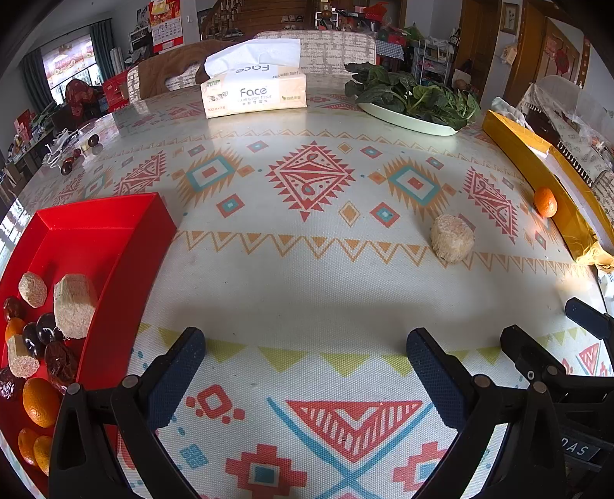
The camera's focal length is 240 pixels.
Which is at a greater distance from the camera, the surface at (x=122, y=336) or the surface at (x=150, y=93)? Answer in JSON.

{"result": "surface at (x=150, y=93)"}

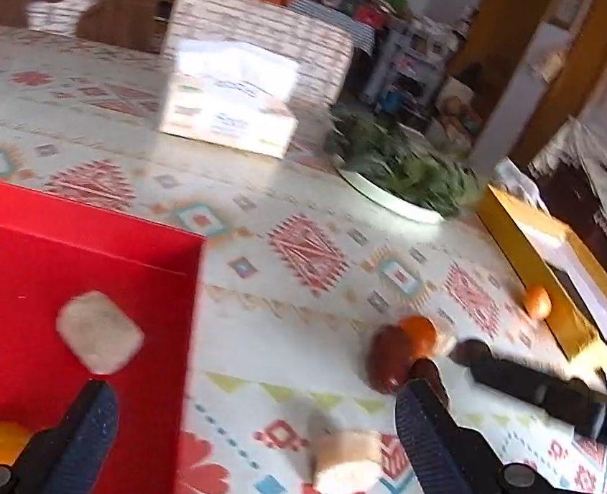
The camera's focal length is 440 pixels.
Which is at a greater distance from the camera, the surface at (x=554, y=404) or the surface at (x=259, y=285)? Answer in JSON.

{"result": "surface at (x=259, y=285)"}

